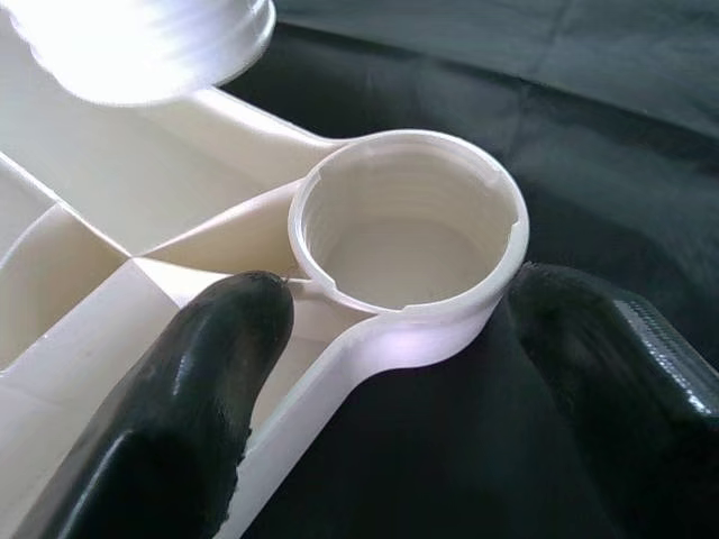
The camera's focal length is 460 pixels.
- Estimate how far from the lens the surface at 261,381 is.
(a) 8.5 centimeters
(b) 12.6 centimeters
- (a) 8.5 centimeters
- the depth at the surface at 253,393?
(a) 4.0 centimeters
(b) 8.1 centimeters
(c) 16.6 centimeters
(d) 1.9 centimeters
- (b) 8.1 centimeters
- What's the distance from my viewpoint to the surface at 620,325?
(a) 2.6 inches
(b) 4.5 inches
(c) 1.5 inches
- (a) 2.6 inches
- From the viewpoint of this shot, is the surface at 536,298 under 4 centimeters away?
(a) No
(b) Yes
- (a) No
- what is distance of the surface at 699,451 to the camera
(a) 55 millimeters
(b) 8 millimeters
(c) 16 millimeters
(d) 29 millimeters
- (a) 55 millimeters
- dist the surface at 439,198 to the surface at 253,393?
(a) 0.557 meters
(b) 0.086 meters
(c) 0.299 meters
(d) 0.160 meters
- (b) 0.086 meters
